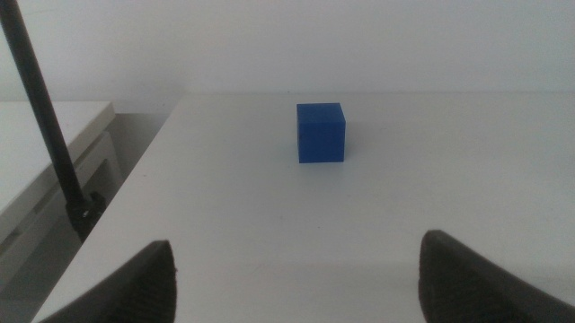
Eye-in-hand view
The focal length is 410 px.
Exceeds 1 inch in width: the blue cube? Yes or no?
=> yes
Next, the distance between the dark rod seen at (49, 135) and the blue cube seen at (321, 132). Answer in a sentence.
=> It comes to 11.4 inches.
